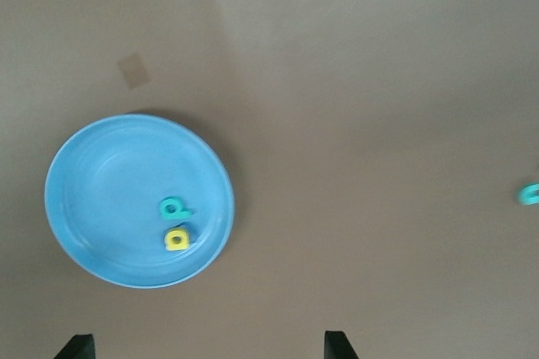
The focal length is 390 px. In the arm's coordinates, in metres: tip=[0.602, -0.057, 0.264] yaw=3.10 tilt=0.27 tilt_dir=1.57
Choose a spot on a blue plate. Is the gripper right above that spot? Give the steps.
Blue plate: pixel (104, 200)
Spot straight below the gripper: (222, 167)
Error right in the image ~ -0.130 m
Error up in the image ~ -0.038 m
Image right, in the arm's axes = (cos(yaw), sin(yaw)) = (cos(3.10), sin(3.10)) = (-0.999, 0.042)
Image up, in the arm's axes = (-sin(yaw), cos(yaw)) = (-0.042, -0.999)
Move = error right * image right + error up * image up = -0.130 * (-0.999, 0.042) + (-0.038) * (-0.042, -0.999) = (0.131, 0.033) m
New position = tip + move = (0.602, -0.057) + (0.131, 0.033) = (0.733, -0.024) m
Distance to move = sqrt(0.131**2 + 0.033**2) = 0.135 m
Lined up (within 0.02 m)? 0.135 >= 0.02, so no
